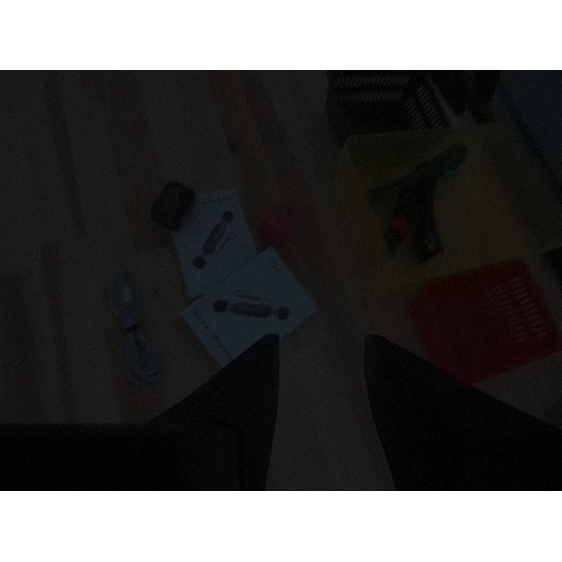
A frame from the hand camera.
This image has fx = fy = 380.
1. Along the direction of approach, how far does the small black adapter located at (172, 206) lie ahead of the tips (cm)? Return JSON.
{"value_cm": 28.5}
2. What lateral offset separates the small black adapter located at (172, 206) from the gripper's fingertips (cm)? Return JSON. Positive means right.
{"right_cm": -12.5}
